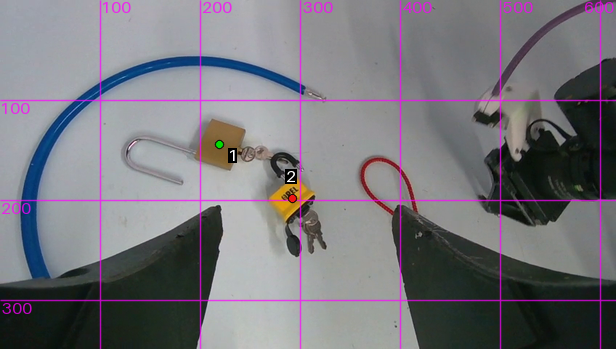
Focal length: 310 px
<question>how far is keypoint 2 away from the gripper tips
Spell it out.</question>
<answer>Twenty-two centimetres.</answer>
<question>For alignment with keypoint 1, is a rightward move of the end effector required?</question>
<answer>Nope.</answer>
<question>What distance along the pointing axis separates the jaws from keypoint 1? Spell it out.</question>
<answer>Nineteen centimetres.</answer>
